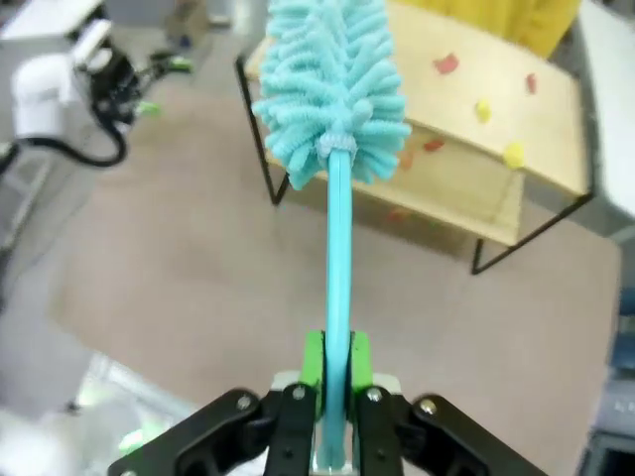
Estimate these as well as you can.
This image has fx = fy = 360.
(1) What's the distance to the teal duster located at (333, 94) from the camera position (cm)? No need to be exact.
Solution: 15 cm
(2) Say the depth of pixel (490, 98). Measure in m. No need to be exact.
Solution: 0.31 m
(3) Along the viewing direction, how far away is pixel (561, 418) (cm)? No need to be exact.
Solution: 52 cm
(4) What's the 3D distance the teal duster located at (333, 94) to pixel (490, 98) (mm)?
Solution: 251 mm
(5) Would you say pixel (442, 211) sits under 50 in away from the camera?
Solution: yes
